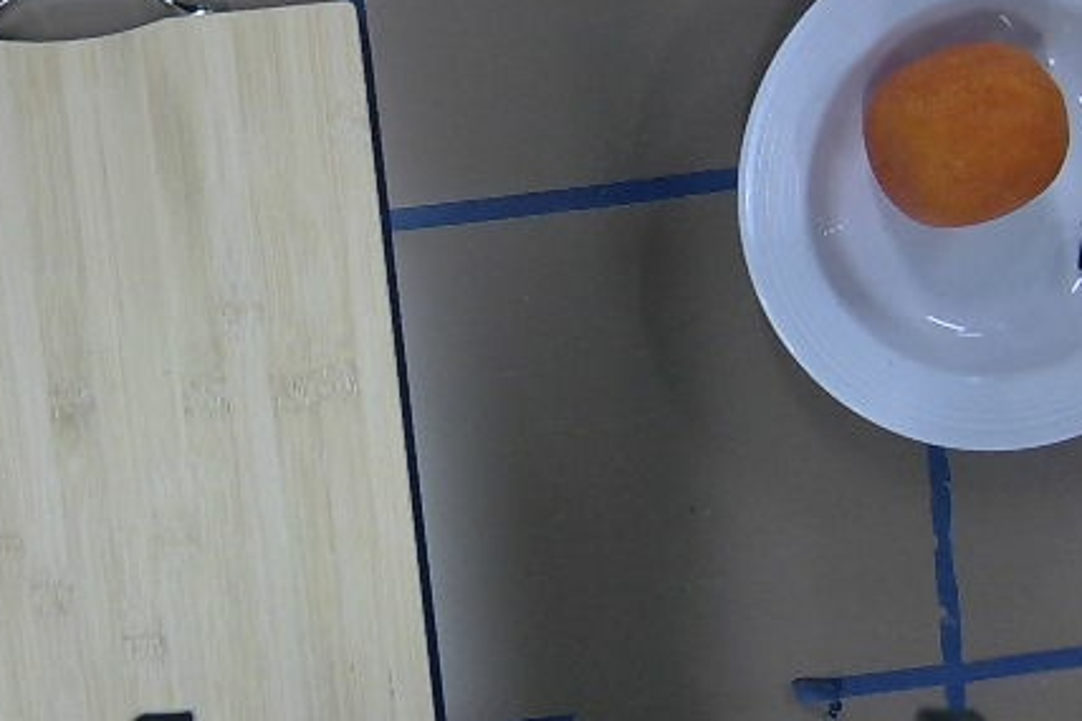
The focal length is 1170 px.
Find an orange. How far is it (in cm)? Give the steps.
Pixel: (966, 132)
Opposite edges: (940, 50), (995, 216)
Size in the image = √((995 − 940)² + (216 − 50)²) = 175 px
True size ≈ 7.1 cm
Depth = focal length × true size ÷ size in the image = 1170 × 7.1 ÷ 175 = 47.5 cm
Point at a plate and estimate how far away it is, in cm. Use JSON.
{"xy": [966, 340], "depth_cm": 51.6}
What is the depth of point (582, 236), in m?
0.52
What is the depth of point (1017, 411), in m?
0.51
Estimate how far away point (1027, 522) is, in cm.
53.8
